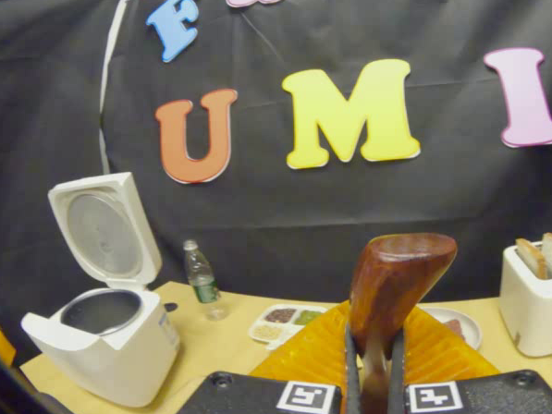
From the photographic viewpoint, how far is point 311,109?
756mm

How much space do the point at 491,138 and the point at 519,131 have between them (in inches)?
3.03

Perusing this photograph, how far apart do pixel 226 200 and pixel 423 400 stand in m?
0.859

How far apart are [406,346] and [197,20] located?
3.693 ft

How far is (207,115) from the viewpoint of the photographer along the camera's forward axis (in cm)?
86.6

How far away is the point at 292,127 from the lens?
0.785 meters

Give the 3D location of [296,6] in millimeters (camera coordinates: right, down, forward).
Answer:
(4, -686, 712)

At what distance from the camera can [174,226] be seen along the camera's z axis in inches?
37.33

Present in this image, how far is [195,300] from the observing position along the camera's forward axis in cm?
80.6

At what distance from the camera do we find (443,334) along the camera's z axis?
0.095 metres

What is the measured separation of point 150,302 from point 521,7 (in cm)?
120.6

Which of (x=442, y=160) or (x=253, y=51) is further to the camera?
(x=253, y=51)

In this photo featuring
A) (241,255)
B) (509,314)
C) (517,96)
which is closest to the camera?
(509,314)

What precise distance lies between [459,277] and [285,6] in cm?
104.3

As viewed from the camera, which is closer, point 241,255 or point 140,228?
point 140,228

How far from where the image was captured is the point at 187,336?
2.008 ft

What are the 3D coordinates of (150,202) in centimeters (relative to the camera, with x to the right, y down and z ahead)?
(-44.2, -0.7, 95.2)

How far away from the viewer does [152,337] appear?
43.2 cm

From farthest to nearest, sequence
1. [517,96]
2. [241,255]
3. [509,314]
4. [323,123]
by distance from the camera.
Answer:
[241,255]
[323,123]
[517,96]
[509,314]

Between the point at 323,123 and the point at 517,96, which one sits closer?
the point at 517,96

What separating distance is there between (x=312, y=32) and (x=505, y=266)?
2.760 ft

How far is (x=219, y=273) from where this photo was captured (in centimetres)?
95.0

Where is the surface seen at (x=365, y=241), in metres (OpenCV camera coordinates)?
(0.229, 0.105, 0.736)
